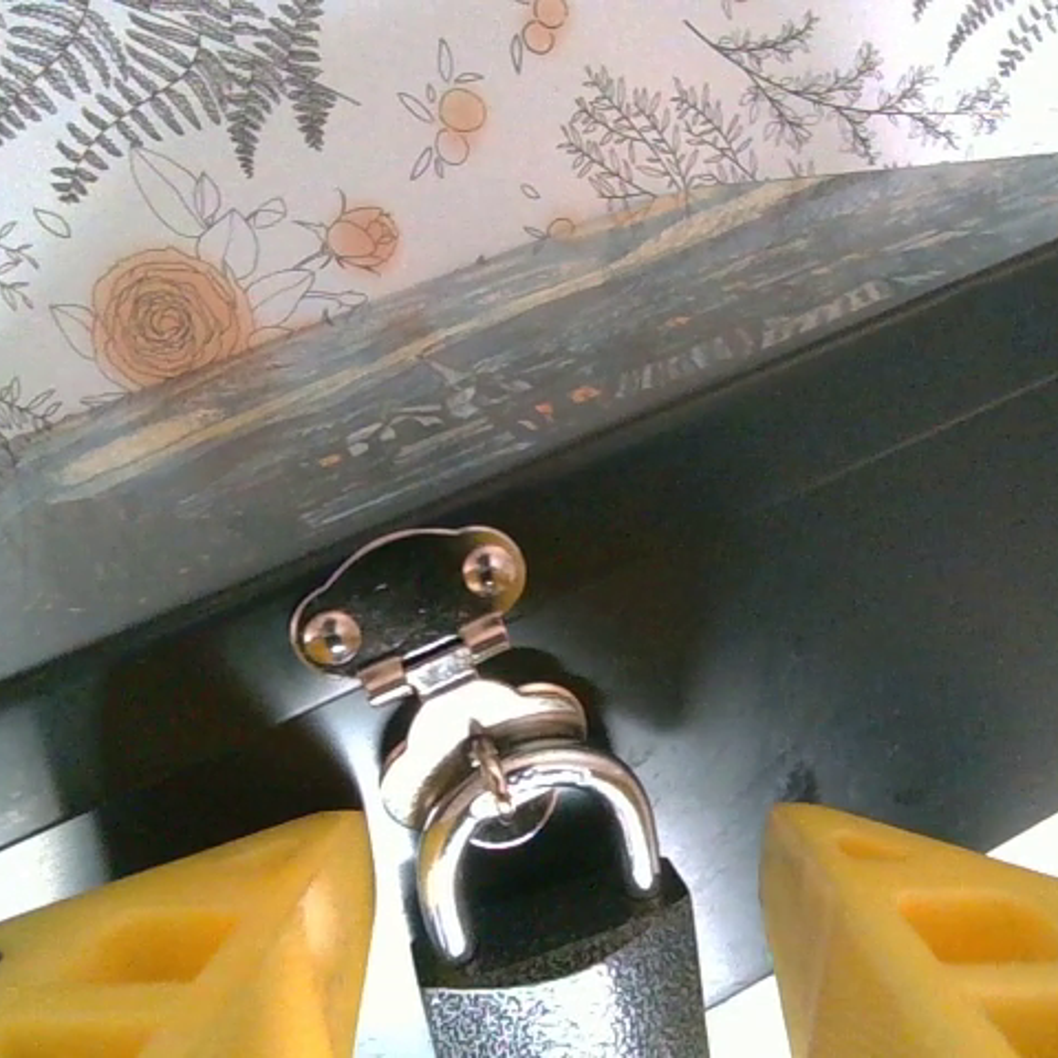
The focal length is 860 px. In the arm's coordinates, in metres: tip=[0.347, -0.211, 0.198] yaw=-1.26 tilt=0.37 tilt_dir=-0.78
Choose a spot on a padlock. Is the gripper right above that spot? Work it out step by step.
Padlock: at (545, 981)
Where the gripper would land: (546, 806)
Gap right in the picture ≈ -0.004 m
Gap up in the picture ≈ -0.015 m
Picture right, in the arm's axes = (cos(yaw), sin(yaw)) = (cos(-1.26), sin(-1.26)) = (0.306, -0.952)
Picture up, in the arm's axes = (-sin(yaw), cos(yaw)) = (0.952, 0.306)
Move = gap right * picture right + gap up * picture up = -0.004 * (0.306, -0.952) + (-0.015) * (0.952, 0.306) = (-0.016, -0.001) m
Target = tip + move = (0.347, -0.211) + (-0.016, -0.001) = (0.331, -0.212) m
Length of the move = sqrt((-0.016)^2 + (-0.001)^2) = 0.016 m
Lined up (within 0.02 m)? 0.016 < 0.02, so yes
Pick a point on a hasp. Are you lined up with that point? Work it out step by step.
Hasp: at (413, 600)
Where the gripper would land: (546, 806)
Gap right in the picture ≈ -0.014 m
Gap up in the picture ≈ 0.028 m
Picture right, in the arm's axes = (cos(yaw), sin(yaw)) = (cos(-1.26), sin(-1.26)) = (0.306, -0.952)
Picture up, in the arm's axes = (-sin(yaw), cos(yaw)) = (0.952, 0.306)
Move = gap right * picture right + gap up * picture up = -0.014 * (0.306, -0.952) + 0.028 * (0.952, 0.306) = (0.022, 0.022) m
Target = tip + move = (0.347, -0.211) + (0.022, 0.022) = (0.369, -0.189) m
Length of the move = sqrt(0.022^2 + 0.022^2) = 0.031 m
Lined up (within 0.02 m)? 0.031 >= 0.02, so no
